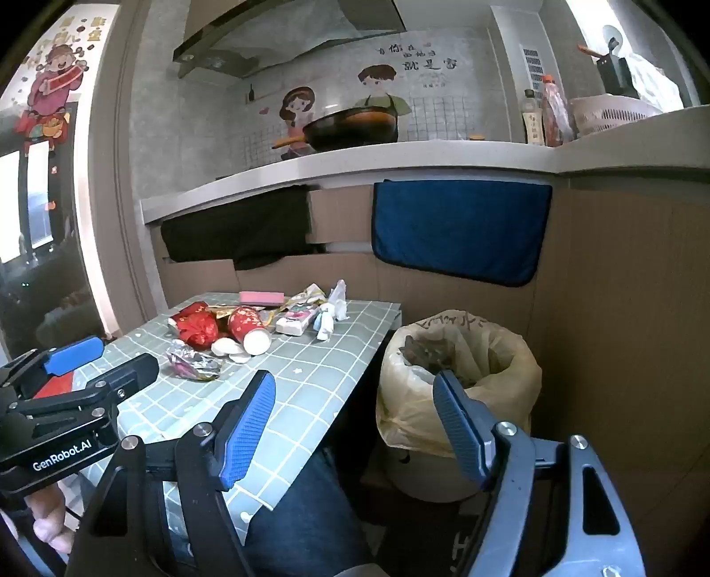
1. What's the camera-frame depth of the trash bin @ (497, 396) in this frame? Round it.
In this image, the depth of the trash bin @ (497, 396) is roughly 11 in.
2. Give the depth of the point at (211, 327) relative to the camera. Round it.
The picture puts the point at (211, 327) at a depth of 17 in.
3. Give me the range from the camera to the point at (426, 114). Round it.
The point at (426, 114) sits 34 in from the camera.
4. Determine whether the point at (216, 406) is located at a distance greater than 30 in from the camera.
no
